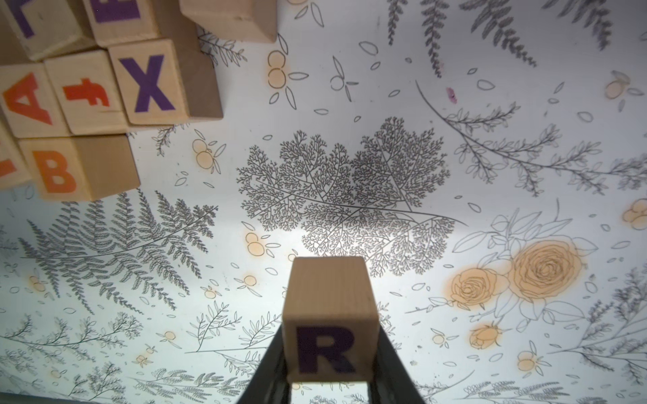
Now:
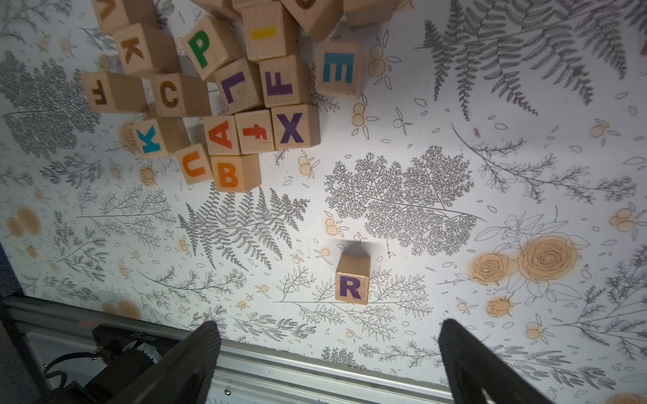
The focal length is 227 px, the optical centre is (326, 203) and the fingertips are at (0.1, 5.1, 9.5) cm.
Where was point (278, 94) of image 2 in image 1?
[115, 19]
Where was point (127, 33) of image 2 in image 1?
out of view
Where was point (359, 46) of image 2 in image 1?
out of view
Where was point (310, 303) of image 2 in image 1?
[238, 351]
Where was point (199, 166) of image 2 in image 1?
[4, 158]
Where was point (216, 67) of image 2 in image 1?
out of view
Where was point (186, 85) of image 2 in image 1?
out of view
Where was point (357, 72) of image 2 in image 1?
out of view
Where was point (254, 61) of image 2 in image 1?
out of view
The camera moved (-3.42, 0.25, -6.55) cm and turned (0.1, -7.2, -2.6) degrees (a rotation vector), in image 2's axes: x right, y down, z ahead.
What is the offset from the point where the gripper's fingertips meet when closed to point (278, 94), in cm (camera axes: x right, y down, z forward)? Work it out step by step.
In image 1: (115, 19)
Lens distortion: small
With the camera's turn undone = (115, 19) rotated by (-0.1, 7.2, 2.6) degrees = (170, 29)
Disparity in x = 170 − 278 = -108 px
Pixels from centre = 170 − 326 = -156 px
Depth = (focal length × move right − pixels from centre × move ahead) / disparity = (227 × (-3.42) − (-156) × (-6.55)) / (-108) = (-776.34 − 1021.8) / (-108) = -1798.14 / (-108) = 16.6 cm
Right of the camera ≈ -3.6 cm
Down from the camera ≈ -7.5 cm
From the fingertips = (right, down, depth) − fingertips = (-3.6, -7.5, 16.6) − (0.1, 5.1, 9.5) = (-3.7, -12.6, 7.1) cm
Between the fingers? no
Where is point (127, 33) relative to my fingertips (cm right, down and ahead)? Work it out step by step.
In image 1: out of view, so can't triangulate
Depth by eye ≈ 17.6 cm
Right of the camera ≈ -15.6 cm
Down from the camera ≈ -12.3 cm
From the fingertips = (right, down, depth) − fingertips = (-15.6, -12.3, 17.6) − (0.1, 5.1, 9.5) = (-15.7, -17.4, 8.1) cm
Between the fingers? no
